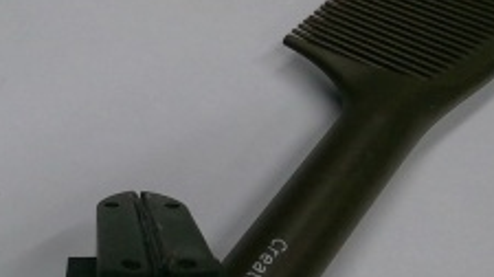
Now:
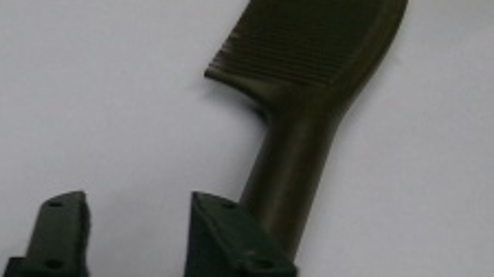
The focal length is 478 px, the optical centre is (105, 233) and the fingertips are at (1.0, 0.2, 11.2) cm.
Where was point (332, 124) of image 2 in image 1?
[422, 123]
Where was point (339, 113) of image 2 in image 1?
[436, 111]
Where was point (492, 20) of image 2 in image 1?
out of view
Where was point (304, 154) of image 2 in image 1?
[368, 155]
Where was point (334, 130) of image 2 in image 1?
[424, 130]
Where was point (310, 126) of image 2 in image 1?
[388, 123]
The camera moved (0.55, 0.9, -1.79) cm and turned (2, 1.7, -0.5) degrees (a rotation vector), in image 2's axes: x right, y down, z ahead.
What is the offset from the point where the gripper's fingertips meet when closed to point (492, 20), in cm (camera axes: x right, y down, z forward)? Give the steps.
Match in image 1: out of view, so can't triangulate
Estimated depth ≈ 16.5 cm
Right of the camera = (x - centre x) * depth / focal length = (492 - 105) * 16.5 / 478 = 13.4 cm
Down from the camera = (y - centre y) * depth / focal length = (20 - 233) * 16.5 / 478 = -7.4 cm
From the fingertips = (right, down, depth) - fingertips = (13.4, -7.4, 16.5) - (1.0, 0.2, 11.2) = (12.4, -7.6, 5.3) cm
Between the fingers? no
